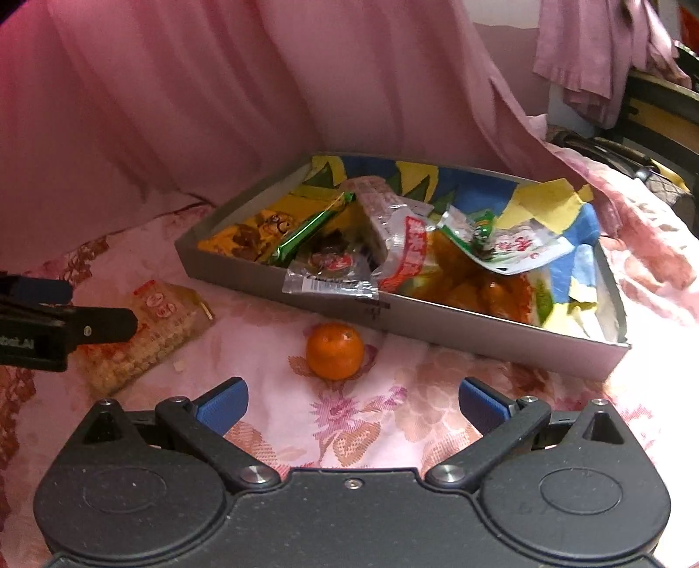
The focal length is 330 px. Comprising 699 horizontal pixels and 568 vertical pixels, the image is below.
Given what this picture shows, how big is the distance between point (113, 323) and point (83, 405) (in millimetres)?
86

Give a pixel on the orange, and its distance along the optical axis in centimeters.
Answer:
(334, 351), 18.4 centimeters

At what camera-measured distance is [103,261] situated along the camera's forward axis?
285 mm

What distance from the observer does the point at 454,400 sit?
17.7 cm

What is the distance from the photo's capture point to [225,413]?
0.105 meters

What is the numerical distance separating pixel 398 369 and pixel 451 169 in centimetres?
28.0

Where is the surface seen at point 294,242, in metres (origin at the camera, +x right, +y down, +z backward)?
(-0.043, -0.043, -0.234)

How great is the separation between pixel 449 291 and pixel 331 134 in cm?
31.5

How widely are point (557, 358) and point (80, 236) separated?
1.690 ft

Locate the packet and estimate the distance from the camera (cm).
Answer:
(162, 332), 19.5 cm

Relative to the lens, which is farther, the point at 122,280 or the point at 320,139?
the point at 320,139

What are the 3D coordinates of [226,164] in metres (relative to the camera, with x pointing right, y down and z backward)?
(-0.181, -0.196, -0.412)

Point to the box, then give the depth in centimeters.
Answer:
[437,326], 19.2 centimeters

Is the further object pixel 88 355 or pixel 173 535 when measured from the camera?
pixel 88 355

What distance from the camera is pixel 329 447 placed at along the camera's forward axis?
15.9 cm

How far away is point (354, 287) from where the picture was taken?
191 mm

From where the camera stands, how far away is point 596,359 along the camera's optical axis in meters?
0.158

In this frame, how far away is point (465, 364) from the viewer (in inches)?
7.62

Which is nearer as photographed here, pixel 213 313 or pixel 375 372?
pixel 375 372

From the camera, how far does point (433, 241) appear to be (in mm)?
188
